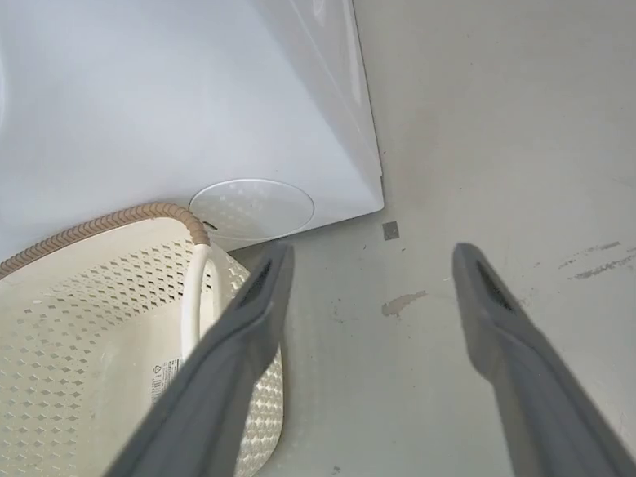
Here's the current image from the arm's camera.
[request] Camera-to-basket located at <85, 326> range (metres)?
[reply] Maybe 0.484m.
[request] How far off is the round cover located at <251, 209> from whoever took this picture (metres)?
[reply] 0.375m from the camera.
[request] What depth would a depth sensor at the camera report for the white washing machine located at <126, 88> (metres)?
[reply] The depth is 0.247m.
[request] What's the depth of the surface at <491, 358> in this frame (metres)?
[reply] Approximately 0.079m.
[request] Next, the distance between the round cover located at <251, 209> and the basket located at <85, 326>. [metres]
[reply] That's roughly 0.264m.
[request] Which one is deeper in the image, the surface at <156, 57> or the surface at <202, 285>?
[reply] I'd go with the surface at <202, 285>.
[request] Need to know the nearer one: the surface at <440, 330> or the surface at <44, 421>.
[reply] The surface at <440, 330> is in front.
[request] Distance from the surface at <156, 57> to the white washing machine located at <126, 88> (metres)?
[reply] It's about 0.033m.
